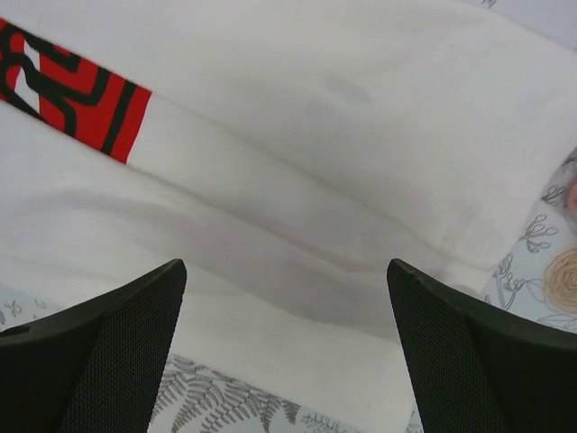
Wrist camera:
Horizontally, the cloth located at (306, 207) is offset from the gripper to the right.
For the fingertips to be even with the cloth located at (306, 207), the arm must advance 5.6 cm.
